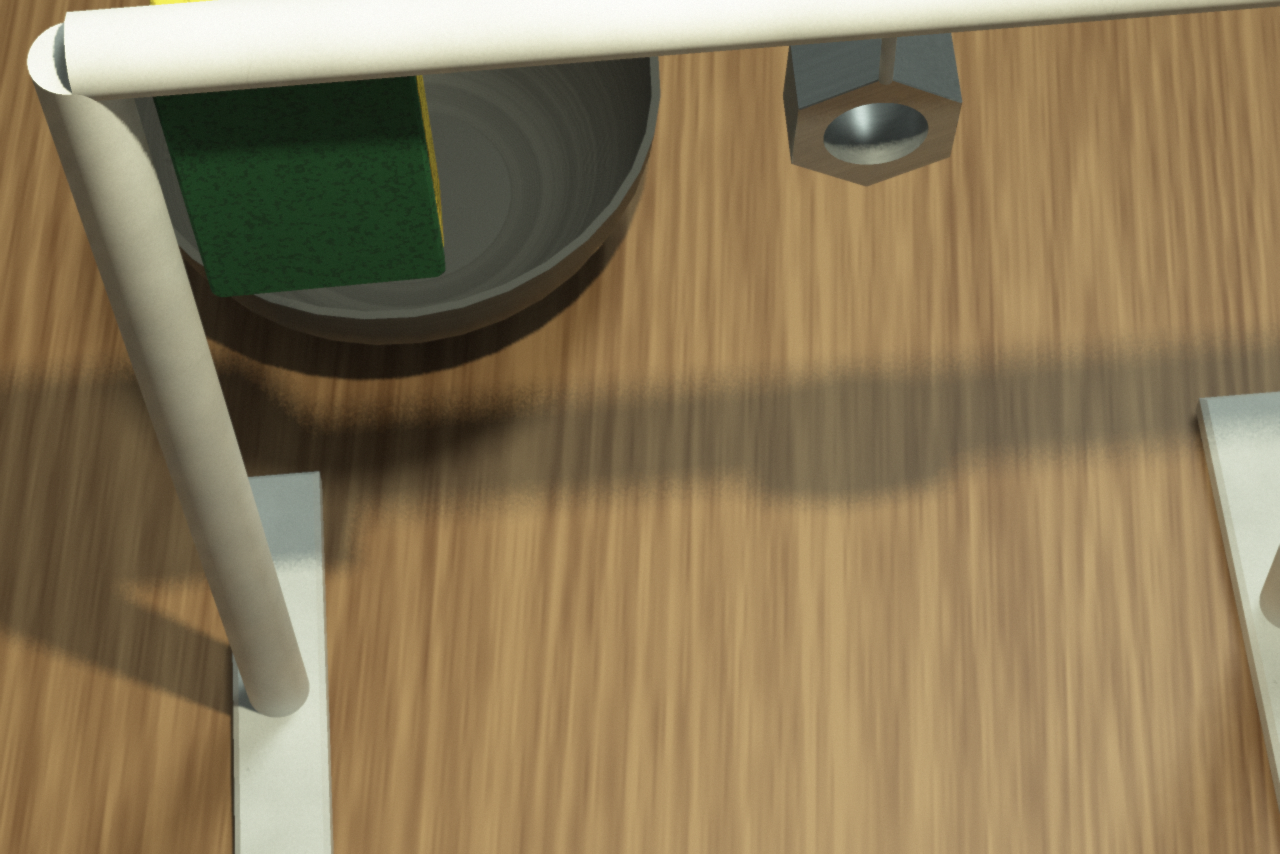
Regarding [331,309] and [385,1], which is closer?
[385,1]

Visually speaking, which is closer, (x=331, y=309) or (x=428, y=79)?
(x=331, y=309)

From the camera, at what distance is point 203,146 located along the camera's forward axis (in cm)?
64.2

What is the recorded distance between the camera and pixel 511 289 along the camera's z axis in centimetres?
91.1

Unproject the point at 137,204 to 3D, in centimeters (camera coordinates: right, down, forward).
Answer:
(-11.6, -5.1, 64.9)

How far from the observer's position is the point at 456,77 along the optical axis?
1.029 metres

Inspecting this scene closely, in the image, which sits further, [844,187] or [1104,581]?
[844,187]

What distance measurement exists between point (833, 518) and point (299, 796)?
0.202 meters

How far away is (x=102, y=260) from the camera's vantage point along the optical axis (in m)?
0.668

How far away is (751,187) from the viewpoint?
1012mm

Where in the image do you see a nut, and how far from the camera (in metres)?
(870,112), 0.681 metres

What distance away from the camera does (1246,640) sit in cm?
91.4

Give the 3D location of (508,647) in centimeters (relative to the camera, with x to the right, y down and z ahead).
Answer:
(-4.3, 7.3, 92.4)

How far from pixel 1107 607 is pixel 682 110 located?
24.6 centimetres

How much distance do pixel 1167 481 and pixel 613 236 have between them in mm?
214

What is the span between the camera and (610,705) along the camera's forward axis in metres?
0.913

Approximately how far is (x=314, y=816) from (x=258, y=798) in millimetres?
19

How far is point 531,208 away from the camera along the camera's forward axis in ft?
3.288
